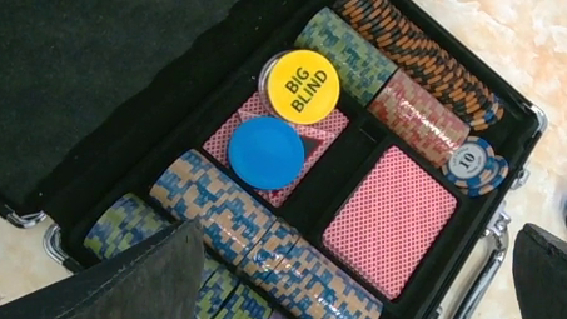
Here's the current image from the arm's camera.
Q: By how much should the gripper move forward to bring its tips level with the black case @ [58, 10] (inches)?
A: 5.3 in
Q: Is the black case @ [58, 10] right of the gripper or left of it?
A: Left
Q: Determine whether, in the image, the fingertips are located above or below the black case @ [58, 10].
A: Below
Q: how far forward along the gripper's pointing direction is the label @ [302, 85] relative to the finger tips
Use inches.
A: 7.8 in
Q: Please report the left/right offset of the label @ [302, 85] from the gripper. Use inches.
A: Left 1.4 in
